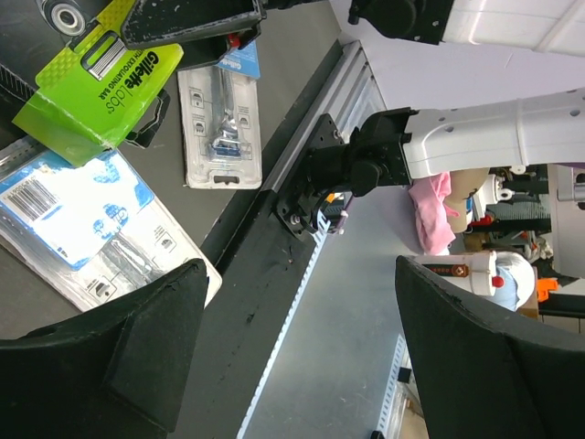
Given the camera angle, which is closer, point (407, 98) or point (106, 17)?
point (106, 17)

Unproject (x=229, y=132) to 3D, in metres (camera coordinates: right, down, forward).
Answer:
(-0.070, -0.091, 0.369)

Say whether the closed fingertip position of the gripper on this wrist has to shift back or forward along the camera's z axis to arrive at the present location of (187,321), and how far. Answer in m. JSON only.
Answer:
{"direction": "back", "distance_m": 0.026}

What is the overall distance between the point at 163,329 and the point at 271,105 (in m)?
0.381

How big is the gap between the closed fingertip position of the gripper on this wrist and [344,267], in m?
0.426

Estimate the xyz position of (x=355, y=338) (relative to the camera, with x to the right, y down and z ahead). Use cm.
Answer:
(9.4, 19.3, 58.1)

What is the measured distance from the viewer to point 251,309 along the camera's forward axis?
0.393 meters

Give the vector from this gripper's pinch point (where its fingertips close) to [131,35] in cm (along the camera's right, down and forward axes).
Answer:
(-9.5, -12.4, 5.1)

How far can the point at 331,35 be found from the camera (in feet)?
1.894

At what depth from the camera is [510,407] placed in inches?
2.62

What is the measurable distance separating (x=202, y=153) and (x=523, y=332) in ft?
1.054

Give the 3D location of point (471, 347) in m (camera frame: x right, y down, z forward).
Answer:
(0.040, 0.029, 0.081)

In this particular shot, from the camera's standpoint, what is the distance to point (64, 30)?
0.195 metres

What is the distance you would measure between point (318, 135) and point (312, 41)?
0.148 metres

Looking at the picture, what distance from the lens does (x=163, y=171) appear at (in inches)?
12.42

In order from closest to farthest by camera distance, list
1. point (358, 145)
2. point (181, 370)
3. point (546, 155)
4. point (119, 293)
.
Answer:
point (181, 370)
point (119, 293)
point (546, 155)
point (358, 145)

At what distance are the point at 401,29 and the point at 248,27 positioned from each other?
12.5 cm

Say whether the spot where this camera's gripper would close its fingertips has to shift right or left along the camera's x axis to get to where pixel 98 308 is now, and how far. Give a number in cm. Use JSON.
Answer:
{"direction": "left", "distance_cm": 5.3}

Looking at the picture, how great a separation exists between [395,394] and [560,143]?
56.7cm

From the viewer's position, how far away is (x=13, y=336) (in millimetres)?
224

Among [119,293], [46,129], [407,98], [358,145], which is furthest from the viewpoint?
[407,98]

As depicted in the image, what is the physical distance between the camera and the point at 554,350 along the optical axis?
55 millimetres

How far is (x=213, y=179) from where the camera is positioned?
35.7 cm

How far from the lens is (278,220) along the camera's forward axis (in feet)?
1.436

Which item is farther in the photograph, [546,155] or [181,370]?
[546,155]

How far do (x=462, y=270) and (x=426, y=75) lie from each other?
1.275 feet

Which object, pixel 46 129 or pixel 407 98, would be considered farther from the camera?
pixel 407 98
